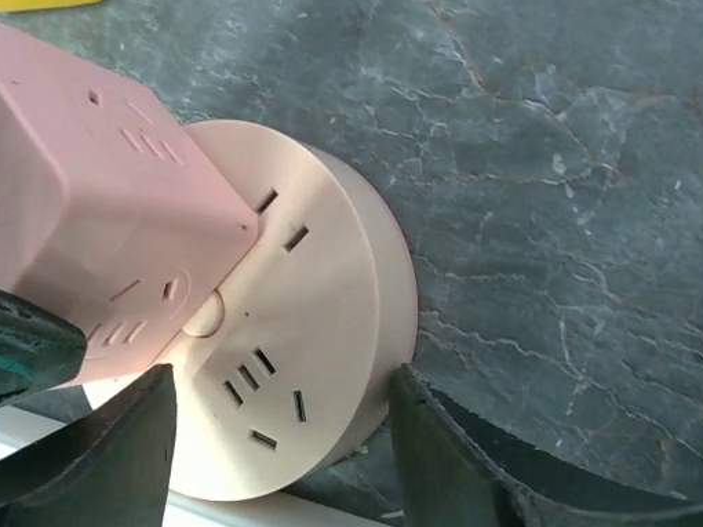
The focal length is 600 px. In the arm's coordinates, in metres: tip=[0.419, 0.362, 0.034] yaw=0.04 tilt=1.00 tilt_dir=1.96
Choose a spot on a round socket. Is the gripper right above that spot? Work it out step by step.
Round socket: at (313, 334)
Going straight down, the gripper lands at: (281, 375)
Error right in the picture: about 0.011 m
Error up in the picture: about 0.011 m
Picture right, in the arm's axes = (cos(yaw), sin(yaw)) = (cos(0.04), sin(0.04)) = (0.999, 0.040)
Picture up, in the arm's axes = (-sin(yaw), cos(yaw)) = (-0.040, 0.999)
Move = error right * picture right + error up * picture up = 0.011 * (0.999, 0.040) + 0.011 * (-0.040, 0.999) = (0.011, 0.011) m
Target = tip + move = (0.419, 0.362) + (0.011, 0.011) = (0.430, 0.373) m
Length of the move = sqrt(0.011^2 + 0.011^2) = 0.016 m
Lined up (within 0.02 m)? 0.016 < 0.02, so yes
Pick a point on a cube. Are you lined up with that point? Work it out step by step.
Cube: at (37, 211)
Going straight down, the gripper lands at: (281, 375)
Error right in the picture: about -0.009 m
Error up in the picture: about 0.031 m
Picture right, in the arm's axes = (cos(yaw), sin(yaw)) = (cos(0.04), sin(0.04)) = (0.999, 0.040)
Picture up, in the arm's axes = (-sin(yaw), cos(yaw)) = (-0.040, 0.999)
Move = error right * picture right + error up * picture up = -0.009 * (0.999, 0.040) + 0.031 * (-0.040, 0.999) = (-0.010, 0.031) m
Target = tip + move = (0.419, 0.362) + (-0.010, 0.031) = (0.409, 0.393) m
Length of the move = sqrt((-0.010)^2 + 0.031^2) = 0.033 m
Lined up (within 0.02 m)? 0.033 >= 0.02, so no
